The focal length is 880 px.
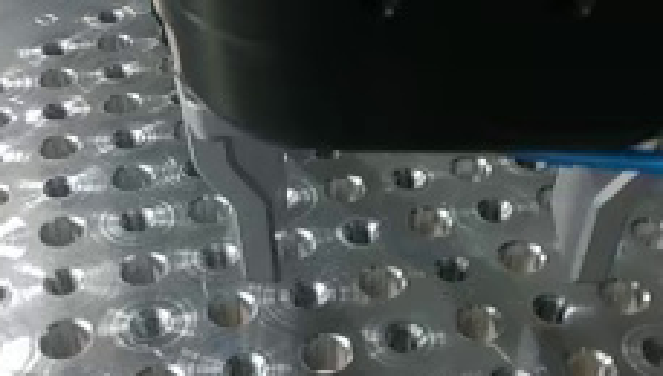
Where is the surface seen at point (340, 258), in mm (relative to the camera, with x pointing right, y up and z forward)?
(2, -14, 170)

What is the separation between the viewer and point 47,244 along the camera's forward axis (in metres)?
0.173

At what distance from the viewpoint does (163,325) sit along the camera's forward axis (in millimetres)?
157

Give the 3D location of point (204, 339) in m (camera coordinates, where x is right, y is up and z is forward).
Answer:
(-0.022, -0.027, 0.154)

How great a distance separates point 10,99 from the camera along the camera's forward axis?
211 mm

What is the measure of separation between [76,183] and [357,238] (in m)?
0.061

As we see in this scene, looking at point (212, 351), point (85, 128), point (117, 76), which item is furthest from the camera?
point (117, 76)

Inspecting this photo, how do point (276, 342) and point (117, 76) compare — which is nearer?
point (276, 342)

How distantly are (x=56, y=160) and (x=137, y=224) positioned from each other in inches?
1.14

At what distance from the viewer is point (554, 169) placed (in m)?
0.190

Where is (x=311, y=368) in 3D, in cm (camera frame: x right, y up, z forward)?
(-0.3, -3.1, 14.9)

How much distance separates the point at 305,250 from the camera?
0.172 meters

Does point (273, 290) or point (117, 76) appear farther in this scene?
point (117, 76)

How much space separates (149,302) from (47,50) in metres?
0.097

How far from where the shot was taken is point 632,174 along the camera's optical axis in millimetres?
141

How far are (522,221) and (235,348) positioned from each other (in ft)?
0.212

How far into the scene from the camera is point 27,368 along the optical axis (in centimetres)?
14.9

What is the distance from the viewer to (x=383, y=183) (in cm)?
18.7

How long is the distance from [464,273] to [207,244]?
50 millimetres

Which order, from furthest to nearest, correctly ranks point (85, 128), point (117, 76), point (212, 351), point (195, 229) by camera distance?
1. point (117, 76)
2. point (85, 128)
3. point (195, 229)
4. point (212, 351)

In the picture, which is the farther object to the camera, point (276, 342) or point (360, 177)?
point (360, 177)

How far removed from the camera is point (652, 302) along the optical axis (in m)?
0.160

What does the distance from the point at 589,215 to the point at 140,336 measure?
0.267 feet
